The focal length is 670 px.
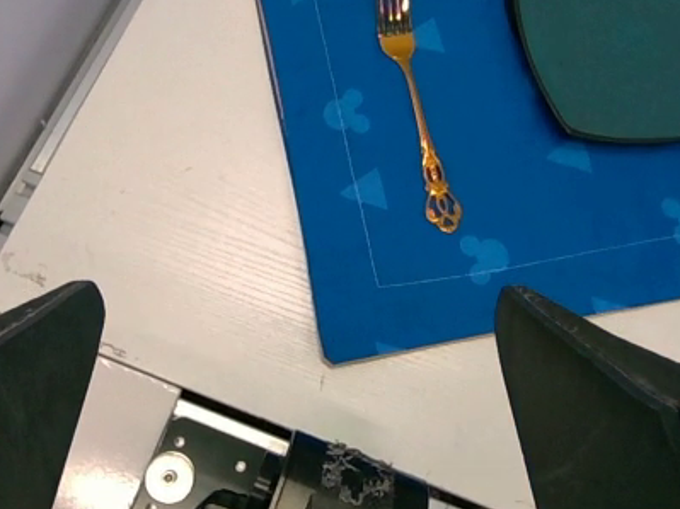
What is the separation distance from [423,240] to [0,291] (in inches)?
11.04

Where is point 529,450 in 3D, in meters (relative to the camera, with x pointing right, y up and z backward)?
(0.036, -0.037, -0.130)

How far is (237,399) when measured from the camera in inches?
16.65

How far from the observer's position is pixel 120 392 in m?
0.413

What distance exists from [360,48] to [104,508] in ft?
1.162

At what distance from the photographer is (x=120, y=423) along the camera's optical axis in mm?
409

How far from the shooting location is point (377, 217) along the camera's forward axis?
1.507 feet

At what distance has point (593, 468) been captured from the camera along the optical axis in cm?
9.9

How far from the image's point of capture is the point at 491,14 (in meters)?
0.511

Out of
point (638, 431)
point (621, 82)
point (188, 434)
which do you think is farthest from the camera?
point (621, 82)

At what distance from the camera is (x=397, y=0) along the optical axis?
1.639 feet

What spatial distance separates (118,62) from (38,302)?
0.395 m

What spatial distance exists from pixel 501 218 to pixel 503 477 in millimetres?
171

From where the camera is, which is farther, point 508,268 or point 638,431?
point 508,268

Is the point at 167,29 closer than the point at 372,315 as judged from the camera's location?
No

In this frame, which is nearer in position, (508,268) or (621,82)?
(508,268)

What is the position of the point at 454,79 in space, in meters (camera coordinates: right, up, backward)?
(0.085, 0.131, -0.493)

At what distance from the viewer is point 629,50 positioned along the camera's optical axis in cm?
50.5

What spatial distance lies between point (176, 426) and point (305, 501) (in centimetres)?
15.6

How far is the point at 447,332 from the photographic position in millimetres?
444

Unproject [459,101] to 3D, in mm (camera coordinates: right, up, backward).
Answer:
(88, 113, -489)

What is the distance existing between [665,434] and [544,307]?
0.156ft

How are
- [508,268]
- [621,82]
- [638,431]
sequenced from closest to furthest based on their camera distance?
[638,431], [508,268], [621,82]
